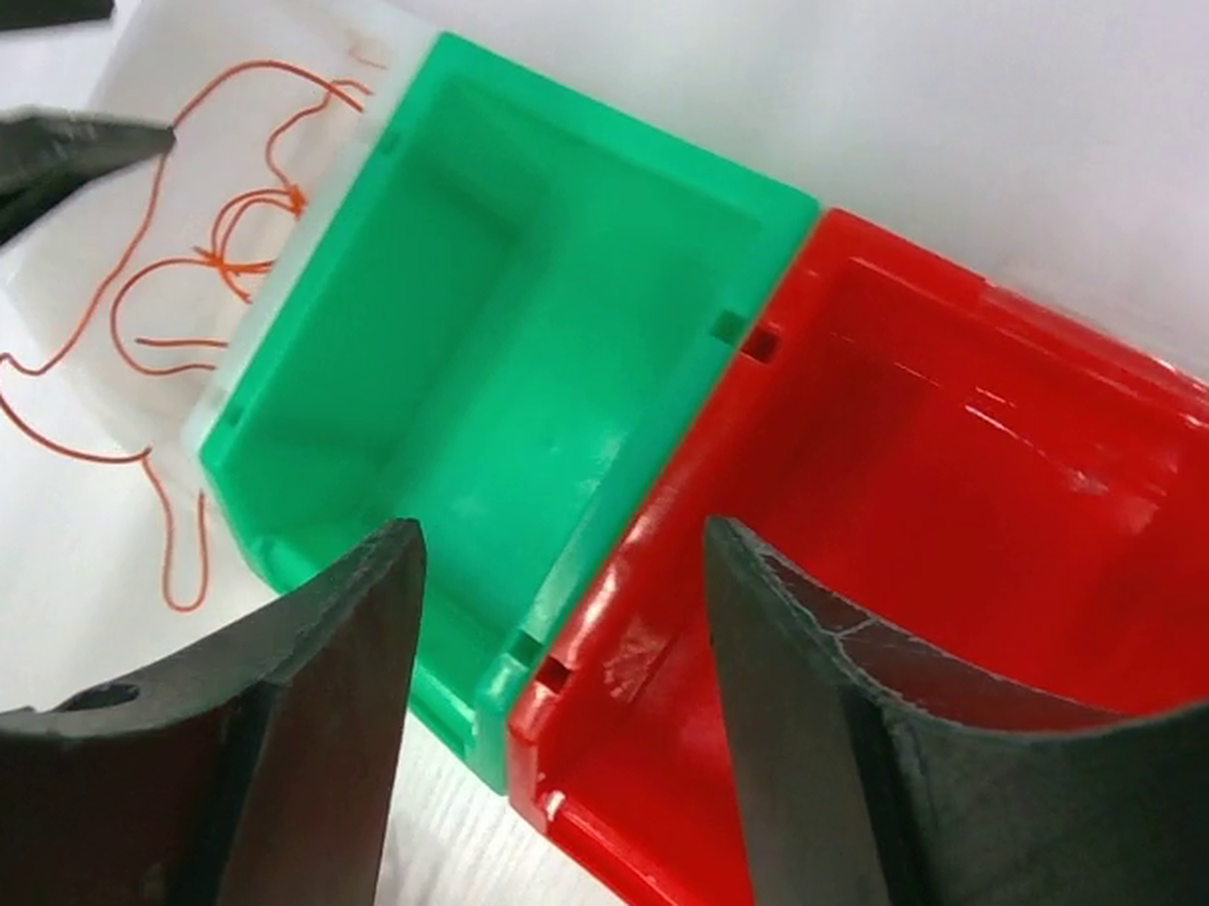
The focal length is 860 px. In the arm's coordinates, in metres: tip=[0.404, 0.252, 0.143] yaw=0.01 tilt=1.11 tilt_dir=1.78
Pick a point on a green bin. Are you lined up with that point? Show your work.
Green bin: pixel (484, 335)
Where the gripper would land, going straight down: (644, 547)
Offset right in the picture ≈ -0.079 m
Offset up in the picture ≈ 0.080 m
Picture right, in the arm's axes = (cos(yaw), sin(yaw)) = (cos(0.01), sin(0.01)) = (1.000, 0.010)
Picture up, in the arm's axes = (-sin(yaw), cos(yaw)) = (-0.010, 1.000)
Move = offset right × picture right + offset up × picture up = -0.079 × (1.000, 0.010) + 0.080 × (-0.010, 1.000) = (-0.080, 0.079) m
Goal = tip + move = (0.404, 0.252) + (-0.080, 0.079) = (0.324, 0.331) m
Distance to move = √((-0.080)² + 0.079²) = 0.112 m
Lined up (within 0.02 m)? 0.112 ≥ 0.02, so no
